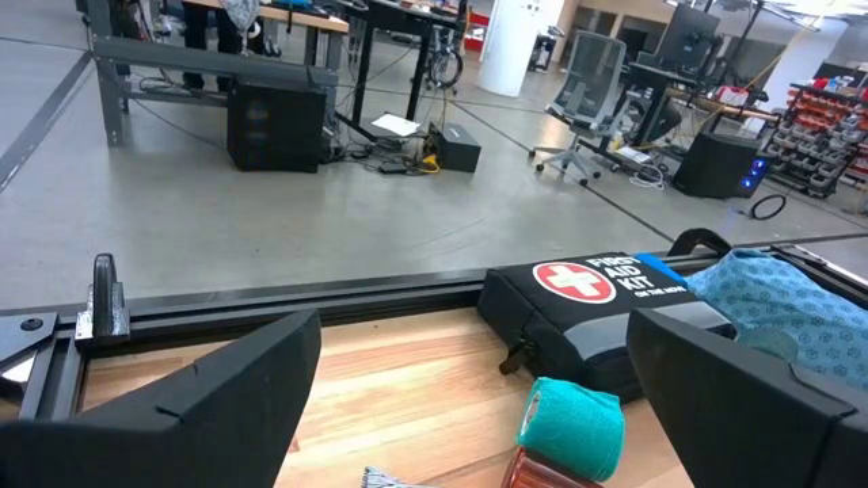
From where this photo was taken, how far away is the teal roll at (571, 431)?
251 mm.
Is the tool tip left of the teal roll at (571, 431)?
Yep.
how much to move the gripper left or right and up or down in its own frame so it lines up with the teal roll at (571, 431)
66 mm right and 130 mm down.
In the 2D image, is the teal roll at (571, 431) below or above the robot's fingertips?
Below.
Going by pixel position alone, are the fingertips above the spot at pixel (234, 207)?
Nope.
